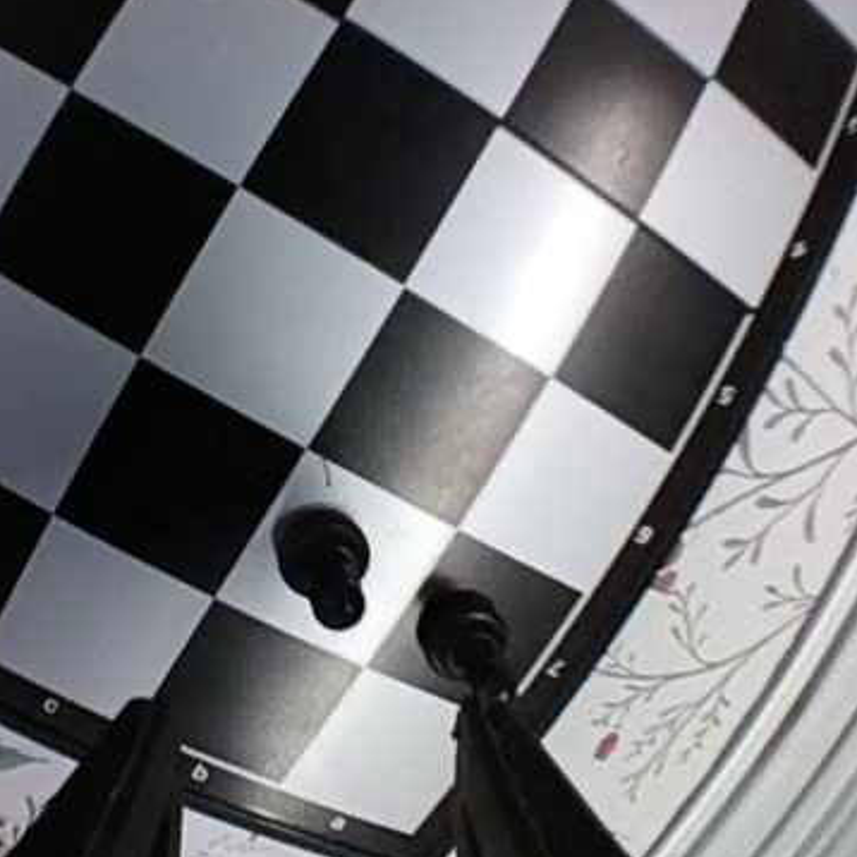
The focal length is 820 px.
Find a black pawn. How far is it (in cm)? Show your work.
Pixel: (319, 546)
Endpoints: (281, 568), (367, 568)
Size in the image = 367 - 281 = 86 px
Actual size ≈ 1.5 cm
Depth = focal length · actual size / size in the image = 820 · 1.5 / 86 = 14.3 cm
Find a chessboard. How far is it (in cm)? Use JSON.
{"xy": [101, 163], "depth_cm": 12.5}
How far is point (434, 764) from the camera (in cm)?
14.7
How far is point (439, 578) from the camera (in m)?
0.141
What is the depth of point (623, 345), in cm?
14.0
